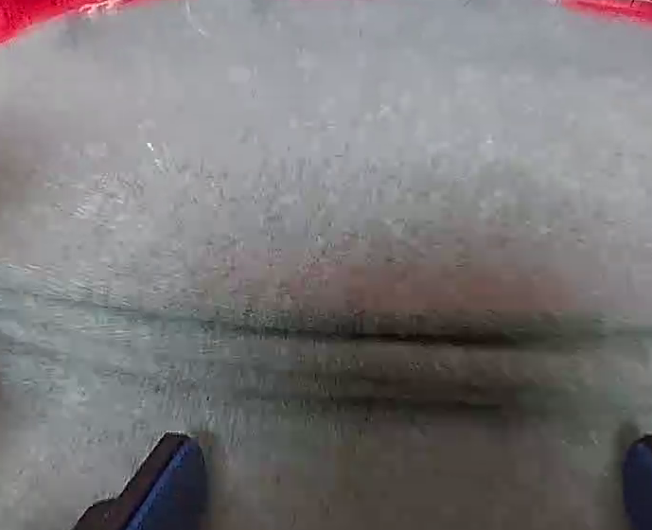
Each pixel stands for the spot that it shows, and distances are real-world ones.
Query: Please compute the straight-line distance between the spot at (403, 44) and the spot at (645, 349). Tell me briefly.
Result: approx 16.4 centimeters
Query: Distance of the spot at (250, 354) from the lens? Tell me briefly.
Result: The spot at (250, 354) sits about 12.5 centimeters away.
Query: I'm checking: the spot at (607, 499) further than 5 centimeters from the camera? Reply YES or NO.
Result: YES
Query: The spot at (403, 44) is how far from the camera? Tell me briefly.
Result: It's about 22.5 centimeters away.
